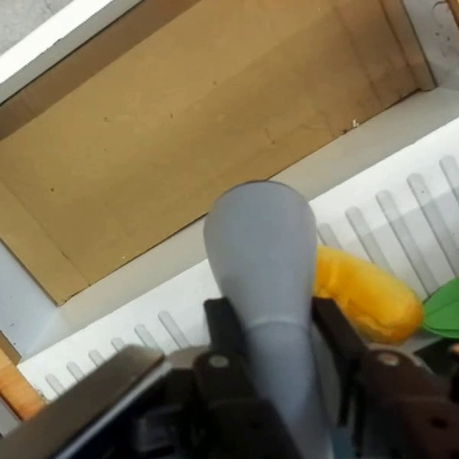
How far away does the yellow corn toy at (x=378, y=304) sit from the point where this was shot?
Somewhere near 29.8 cm.
